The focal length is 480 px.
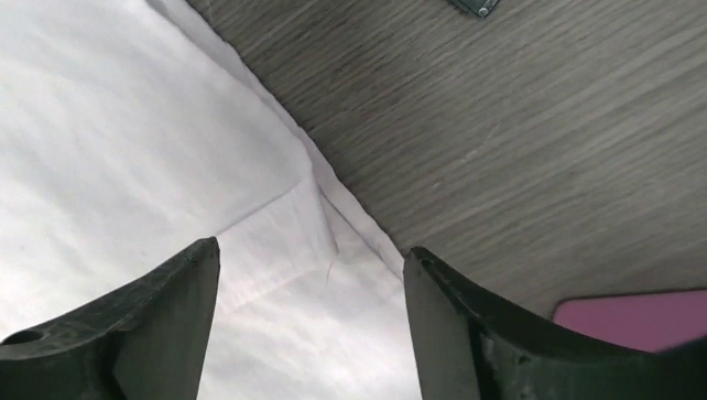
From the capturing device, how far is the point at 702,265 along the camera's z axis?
0.576 ft

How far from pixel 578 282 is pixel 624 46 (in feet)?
0.274

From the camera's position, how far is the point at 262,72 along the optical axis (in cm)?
16.2

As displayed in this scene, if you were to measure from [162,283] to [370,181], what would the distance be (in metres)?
0.089

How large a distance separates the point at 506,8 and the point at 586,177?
0.208 ft

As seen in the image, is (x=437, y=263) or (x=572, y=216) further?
(x=572, y=216)

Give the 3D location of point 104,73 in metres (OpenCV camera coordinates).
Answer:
(-0.090, -0.046, 0.165)

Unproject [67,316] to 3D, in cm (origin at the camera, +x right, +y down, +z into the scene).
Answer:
(-5.4, 2.2, 8.6)

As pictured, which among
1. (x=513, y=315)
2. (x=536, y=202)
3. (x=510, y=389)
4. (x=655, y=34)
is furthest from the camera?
(x=536, y=202)

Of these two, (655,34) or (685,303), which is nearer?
(655,34)

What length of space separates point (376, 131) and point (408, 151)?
0.043 feet

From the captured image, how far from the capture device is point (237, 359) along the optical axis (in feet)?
0.671

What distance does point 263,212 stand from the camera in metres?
0.180

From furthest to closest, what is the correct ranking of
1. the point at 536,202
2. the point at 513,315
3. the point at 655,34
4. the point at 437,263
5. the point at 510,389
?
the point at 536,202, the point at 655,34, the point at 437,263, the point at 513,315, the point at 510,389

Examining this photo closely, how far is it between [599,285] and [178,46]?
175 millimetres

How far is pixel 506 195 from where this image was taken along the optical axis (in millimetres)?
172

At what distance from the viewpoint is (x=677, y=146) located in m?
0.161

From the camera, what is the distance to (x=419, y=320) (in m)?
0.130

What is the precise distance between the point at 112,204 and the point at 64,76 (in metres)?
0.051

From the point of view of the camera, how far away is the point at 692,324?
0.167 metres

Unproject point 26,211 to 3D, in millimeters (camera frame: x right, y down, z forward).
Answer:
(-136, 5, 188)

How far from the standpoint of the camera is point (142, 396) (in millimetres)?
85

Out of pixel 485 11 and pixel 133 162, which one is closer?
pixel 485 11
